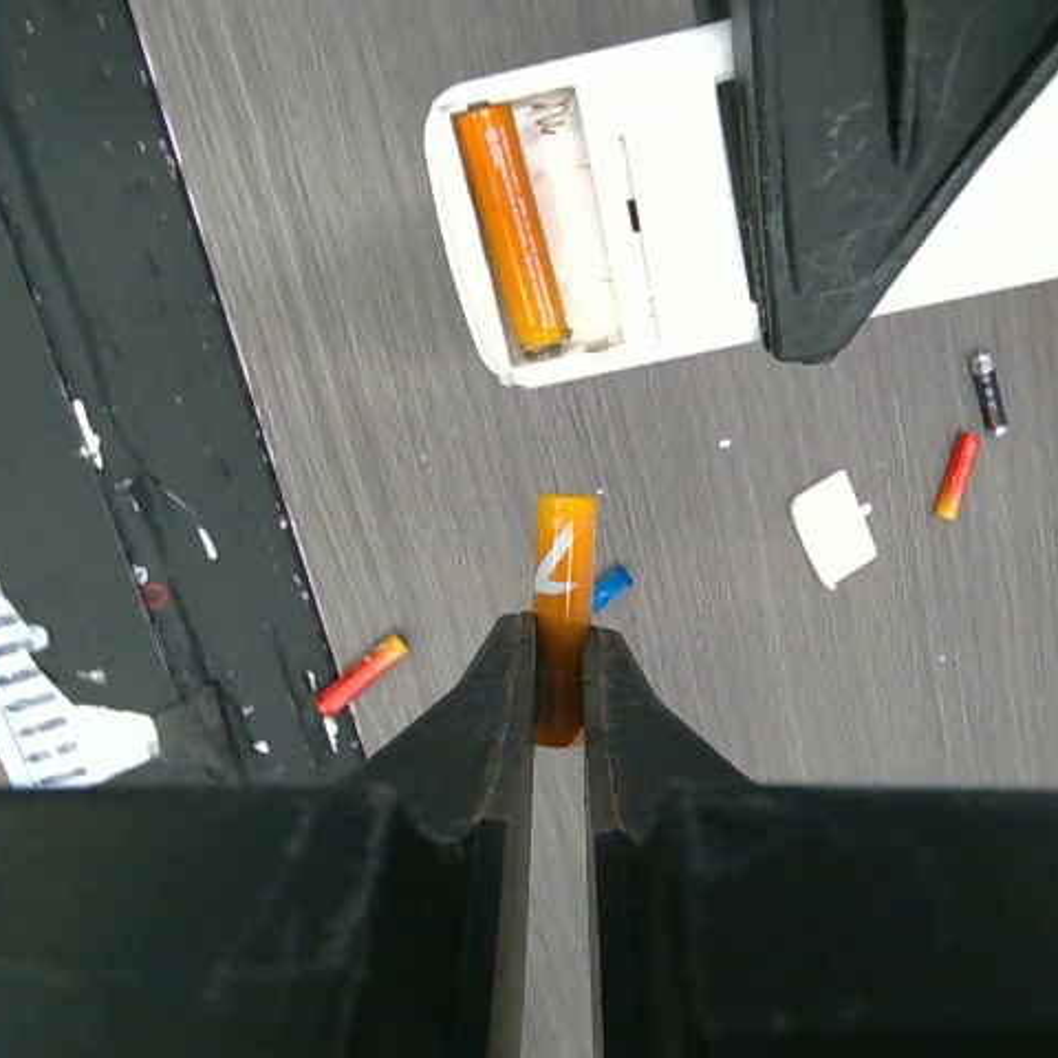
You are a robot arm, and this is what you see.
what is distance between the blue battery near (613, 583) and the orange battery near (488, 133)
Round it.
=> around 25 centimeters
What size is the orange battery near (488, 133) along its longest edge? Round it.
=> around 4 centimeters
